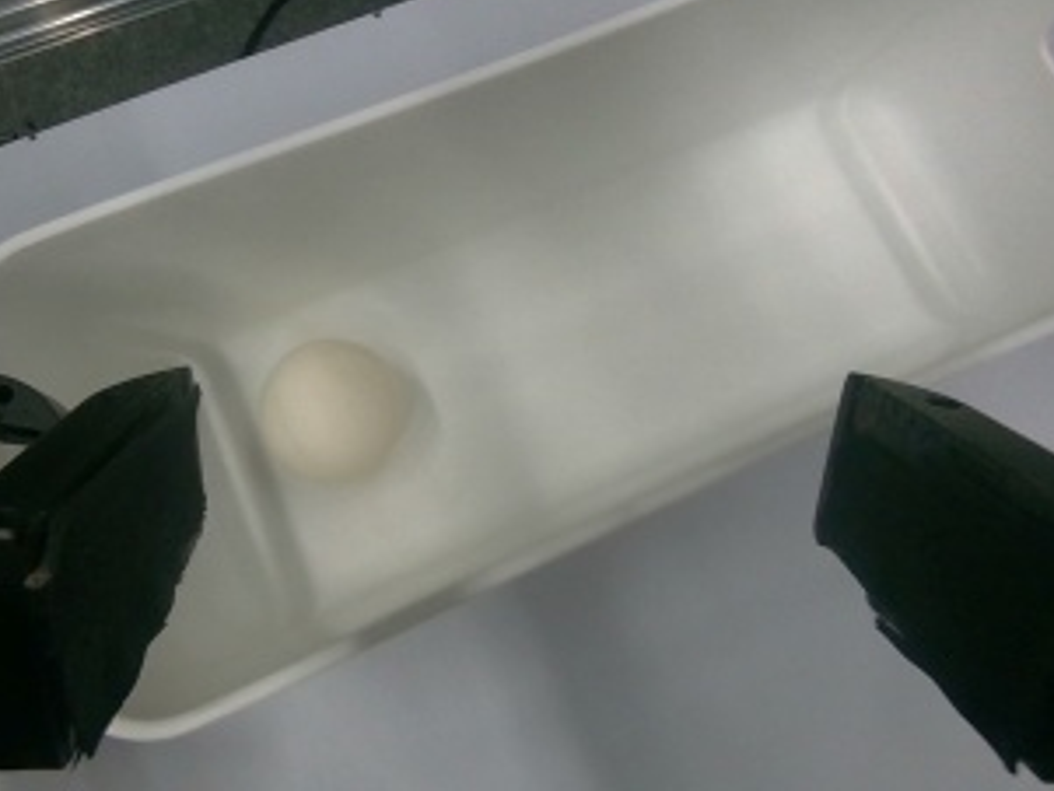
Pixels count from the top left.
Before I do anything, I need to know how wide the cream-white ball is. Answer in a sentence.
Edge to edge, the cream-white ball spans 0.045 m.

Report the depth value at the cream-white ball. Answer in a sentence.
Measured from the camera, the cream-white ball is 0.239 m away.

